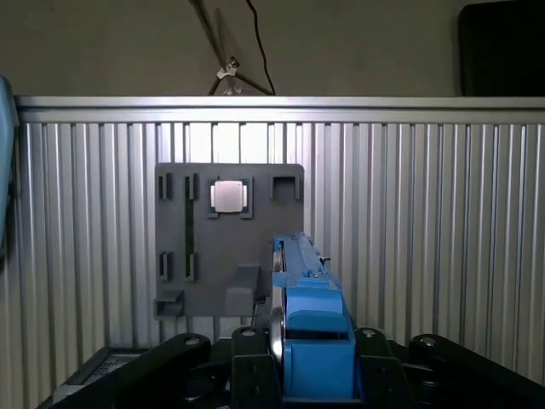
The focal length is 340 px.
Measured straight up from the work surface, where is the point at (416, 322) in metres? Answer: ~0.000 m
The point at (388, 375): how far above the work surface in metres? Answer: ~0.386 m
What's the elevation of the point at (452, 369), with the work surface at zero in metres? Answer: ~0.371 m
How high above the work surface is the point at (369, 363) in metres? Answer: ~0.379 m
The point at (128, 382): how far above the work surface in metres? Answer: ~0.387 m
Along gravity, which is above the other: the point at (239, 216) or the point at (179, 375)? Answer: the point at (179, 375)
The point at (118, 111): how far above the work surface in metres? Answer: ~0.000 m
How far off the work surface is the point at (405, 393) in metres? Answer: ~0.393 m
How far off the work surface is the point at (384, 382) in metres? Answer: ~0.389 m
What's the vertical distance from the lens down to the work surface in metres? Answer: ~0.473 m
